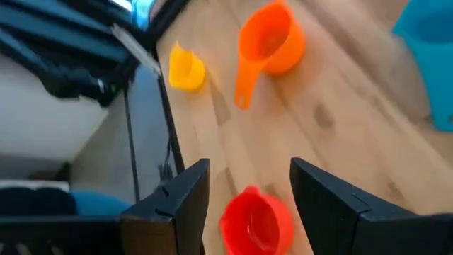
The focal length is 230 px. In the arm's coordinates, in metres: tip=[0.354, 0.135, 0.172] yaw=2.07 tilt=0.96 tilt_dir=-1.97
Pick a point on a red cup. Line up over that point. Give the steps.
Red cup: at (256, 223)
Spot straight below the gripper: (357, 189)
Error right in the picture ≈ -0.121 m
Error up in the picture ≈ -0.036 m
Picture right, in the arm's axes = (cos(yaw), sin(yaw)) = (cos(2.07), sin(2.07)) = (-0.479, 0.878)
Picture up, in the arm's axes = (-sin(yaw), cos(yaw)) = (-0.878, -0.479)
Move = error right × picture right + error up × picture up = -0.121 × (-0.479, 0.878) + (-0.036) × (-0.878, -0.479) = (0.090, -0.089) m
Target = tip + move = (0.354, 0.135) + (0.090, -0.089) = (0.444, 0.046) m
Length of the move = √(0.090² + (-0.089)²) = 0.127 m
Lined up already (within 0.02 m)? 0.127 ≥ 0.02, so no
